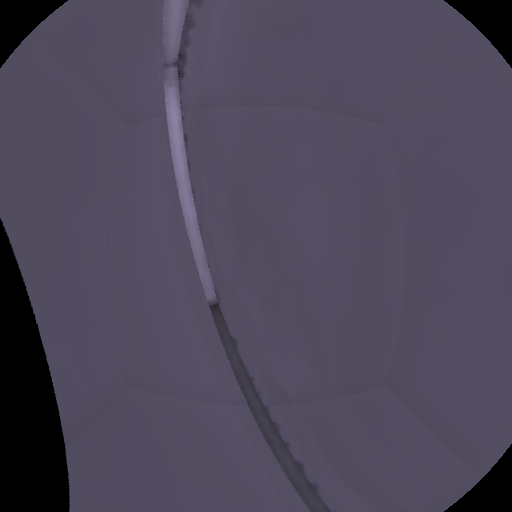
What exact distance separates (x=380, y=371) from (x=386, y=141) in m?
0.168

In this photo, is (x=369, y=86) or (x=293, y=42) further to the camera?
(x=293, y=42)

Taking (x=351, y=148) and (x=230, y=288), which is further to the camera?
(x=230, y=288)

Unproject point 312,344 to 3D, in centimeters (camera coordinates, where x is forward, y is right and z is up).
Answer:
(22.5, 7.4, -11.6)

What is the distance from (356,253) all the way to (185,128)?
1.348m

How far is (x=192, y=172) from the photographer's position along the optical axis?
1126 millimetres

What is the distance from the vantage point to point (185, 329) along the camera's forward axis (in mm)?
83

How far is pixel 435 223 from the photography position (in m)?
0.064

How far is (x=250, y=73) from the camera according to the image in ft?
0.535

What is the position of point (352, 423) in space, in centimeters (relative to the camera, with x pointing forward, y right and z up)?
(15.9, 12.6, -21.9)

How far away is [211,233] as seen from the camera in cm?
90.7

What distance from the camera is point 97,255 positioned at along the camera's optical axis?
2.2cm

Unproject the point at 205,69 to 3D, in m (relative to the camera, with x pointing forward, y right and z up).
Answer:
(0.314, -0.131, 0.483)

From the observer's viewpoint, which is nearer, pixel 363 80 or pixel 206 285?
pixel 363 80

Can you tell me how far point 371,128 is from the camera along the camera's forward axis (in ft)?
0.259

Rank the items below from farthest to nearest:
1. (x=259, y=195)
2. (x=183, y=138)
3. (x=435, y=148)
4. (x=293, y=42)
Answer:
(x=183, y=138) → (x=259, y=195) → (x=293, y=42) → (x=435, y=148)

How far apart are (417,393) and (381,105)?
19.0 centimetres

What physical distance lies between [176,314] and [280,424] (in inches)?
45.92

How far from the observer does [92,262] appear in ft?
0.067

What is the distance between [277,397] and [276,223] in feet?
2.177

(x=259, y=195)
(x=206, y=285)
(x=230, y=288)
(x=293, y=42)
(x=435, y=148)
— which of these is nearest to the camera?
(x=435, y=148)

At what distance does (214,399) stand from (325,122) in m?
0.185

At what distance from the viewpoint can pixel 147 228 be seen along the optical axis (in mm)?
64
